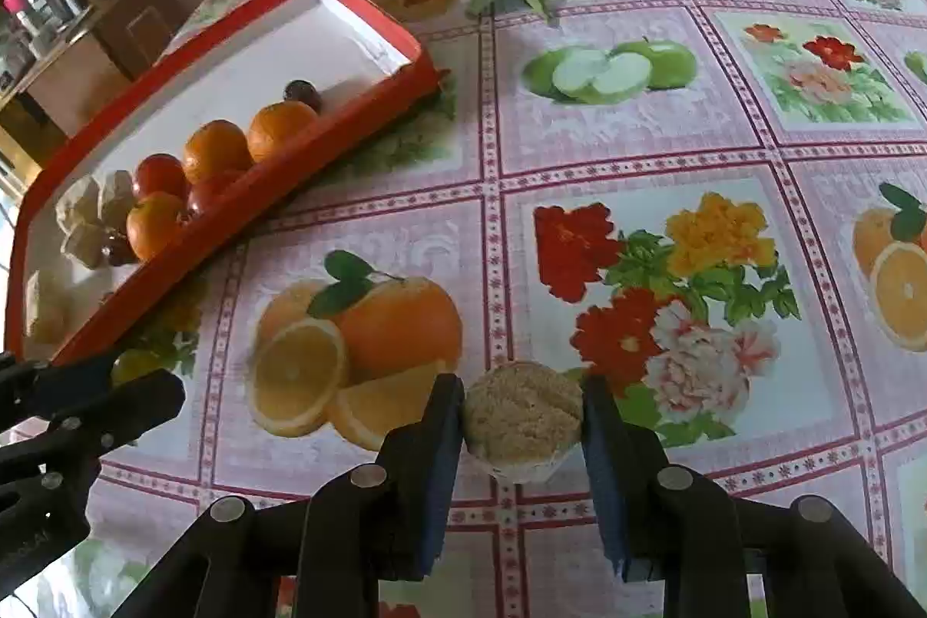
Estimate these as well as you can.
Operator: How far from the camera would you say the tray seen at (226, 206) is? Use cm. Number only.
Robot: 16.7
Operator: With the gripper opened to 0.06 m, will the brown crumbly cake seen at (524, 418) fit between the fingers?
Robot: Yes.
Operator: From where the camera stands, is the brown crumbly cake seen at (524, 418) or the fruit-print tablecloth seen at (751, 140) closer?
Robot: brown crumbly cake
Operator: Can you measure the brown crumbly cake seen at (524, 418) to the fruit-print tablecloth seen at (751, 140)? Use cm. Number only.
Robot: 15.4
